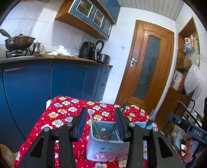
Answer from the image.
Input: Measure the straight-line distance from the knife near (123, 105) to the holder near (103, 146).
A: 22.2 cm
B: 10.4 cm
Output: B
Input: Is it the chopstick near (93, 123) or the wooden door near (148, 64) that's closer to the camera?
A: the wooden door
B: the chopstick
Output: B
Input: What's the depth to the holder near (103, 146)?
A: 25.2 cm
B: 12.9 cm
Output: B
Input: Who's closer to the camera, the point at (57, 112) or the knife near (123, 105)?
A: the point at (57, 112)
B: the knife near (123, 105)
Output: B
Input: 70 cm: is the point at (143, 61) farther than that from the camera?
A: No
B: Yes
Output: B
